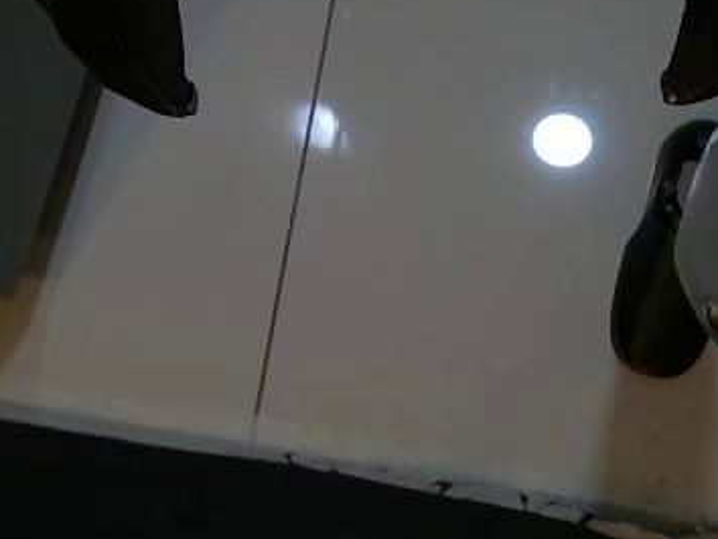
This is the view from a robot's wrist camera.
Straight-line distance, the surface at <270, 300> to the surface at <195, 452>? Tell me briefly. 13.8 centimetres or so.
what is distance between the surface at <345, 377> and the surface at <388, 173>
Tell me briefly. About 17.6 centimetres apart.
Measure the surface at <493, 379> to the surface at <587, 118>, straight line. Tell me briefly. Just about 22.9 centimetres.
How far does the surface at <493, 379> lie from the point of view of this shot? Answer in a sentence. The depth is 65.0 centimetres.
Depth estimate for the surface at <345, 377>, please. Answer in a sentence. The depth is 66.8 centimetres.
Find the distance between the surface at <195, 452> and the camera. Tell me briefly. Roughly 67.4 centimetres from the viewpoint.
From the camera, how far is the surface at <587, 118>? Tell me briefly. Somewhere near 66.7 centimetres.
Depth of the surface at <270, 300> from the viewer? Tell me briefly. About 69.4 centimetres from the camera.
